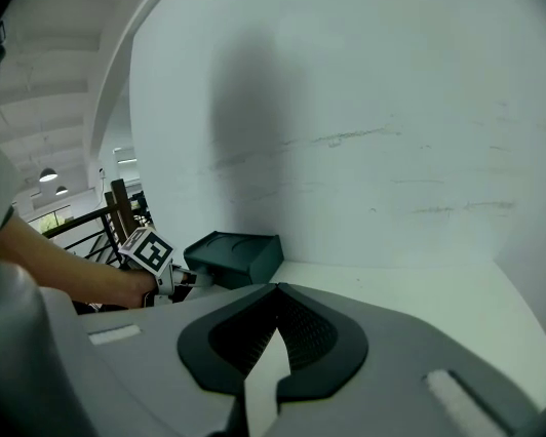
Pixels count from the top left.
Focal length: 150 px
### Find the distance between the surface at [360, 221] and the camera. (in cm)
The surface at [360, 221] sits about 28.6 centimeters away.

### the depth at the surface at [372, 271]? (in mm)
Its depth is about 302 millimeters.

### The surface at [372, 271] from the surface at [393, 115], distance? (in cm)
About 31.8 centimeters.

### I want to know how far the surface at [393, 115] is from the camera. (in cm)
It's roughly 19.1 centimeters from the lens.

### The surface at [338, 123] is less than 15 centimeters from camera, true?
nope

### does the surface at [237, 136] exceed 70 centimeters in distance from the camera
nope

